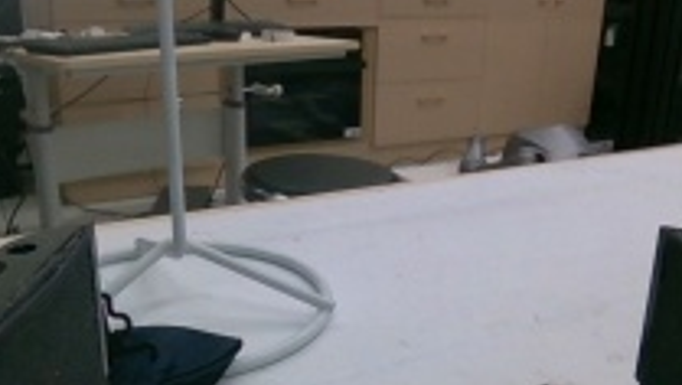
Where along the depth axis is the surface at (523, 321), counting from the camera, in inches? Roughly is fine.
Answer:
about 12 in
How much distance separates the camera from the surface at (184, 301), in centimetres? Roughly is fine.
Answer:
about 32 cm
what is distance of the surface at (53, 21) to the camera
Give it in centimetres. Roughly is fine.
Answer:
about 232 cm
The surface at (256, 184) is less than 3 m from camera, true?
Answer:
yes
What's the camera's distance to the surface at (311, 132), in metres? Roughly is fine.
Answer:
about 3.21 m
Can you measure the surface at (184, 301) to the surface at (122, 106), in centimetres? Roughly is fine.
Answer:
about 235 cm
